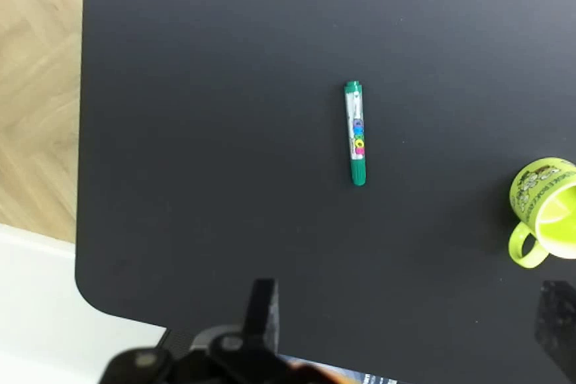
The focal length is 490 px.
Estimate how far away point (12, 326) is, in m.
1.181
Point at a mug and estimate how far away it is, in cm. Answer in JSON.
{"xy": [569, 209], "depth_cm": 57.0}
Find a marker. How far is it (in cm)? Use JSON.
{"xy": [353, 87], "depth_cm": 52.6}
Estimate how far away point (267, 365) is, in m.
0.106
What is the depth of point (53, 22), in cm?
121.8
